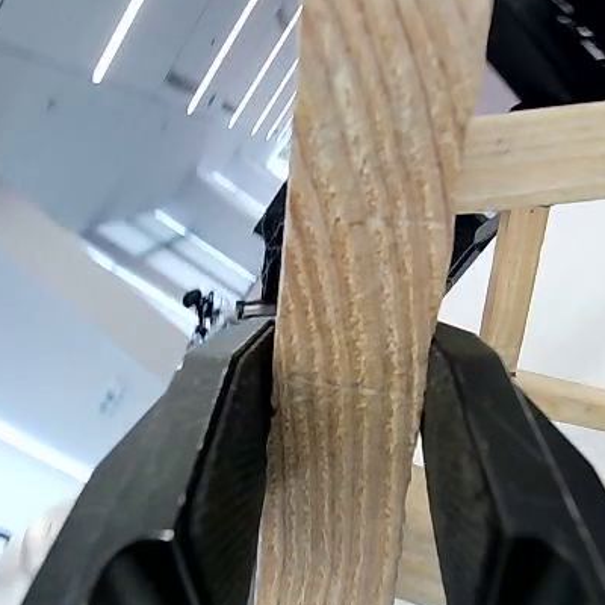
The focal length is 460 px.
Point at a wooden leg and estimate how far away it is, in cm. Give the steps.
Position in the image: (392, 29)
Opposite edges: (282, 283), (441, 295)
Apparent span = √((441 − 282)² + (295 − 283)²) = 159 px
Real span ≈ 2.8 cm
Depth = focal length × real span ÷ apparent span = 460 × 2.8 ÷ 159 = 8.1 cm
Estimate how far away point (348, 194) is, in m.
0.081
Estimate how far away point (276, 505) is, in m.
0.091
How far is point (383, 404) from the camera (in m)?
0.084
